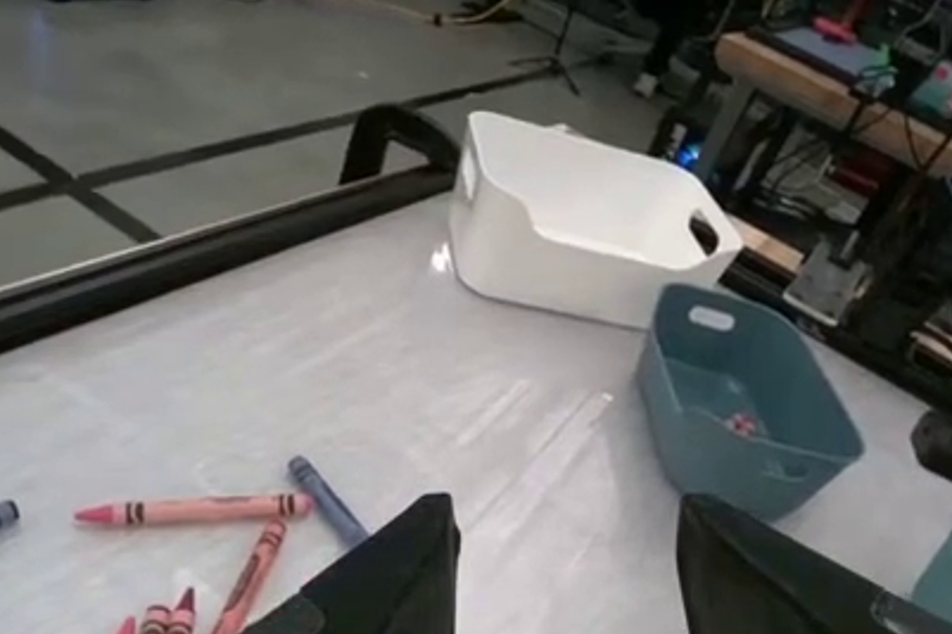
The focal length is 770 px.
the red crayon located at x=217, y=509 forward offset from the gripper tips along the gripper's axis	183 mm
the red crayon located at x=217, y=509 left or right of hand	left
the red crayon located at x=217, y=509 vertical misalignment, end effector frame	94 mm down
